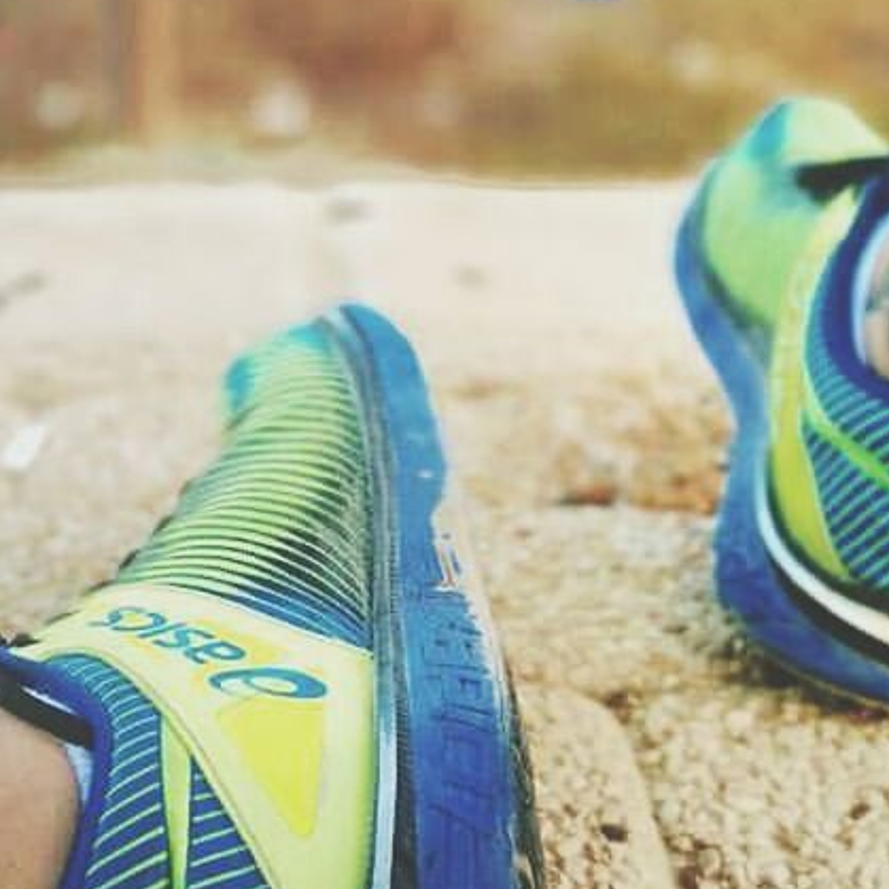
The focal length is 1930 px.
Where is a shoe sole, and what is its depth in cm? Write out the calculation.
Position in the image: (747, 531)
Edges: (684, 215), (862, 701)
Apparent span = sqrt((862 - 684)^2 + (701 - 215)^2) = 518 px
Actual span ≈ 16.3 cm
Depth = focal length * actual span / apparent span = 1930 * 16.3 / 518 = 60.7 cm
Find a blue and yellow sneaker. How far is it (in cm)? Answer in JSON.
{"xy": [845, 442], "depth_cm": 57.9}
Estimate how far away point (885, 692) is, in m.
0.582
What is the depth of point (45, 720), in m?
0.451
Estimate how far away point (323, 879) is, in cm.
41.7
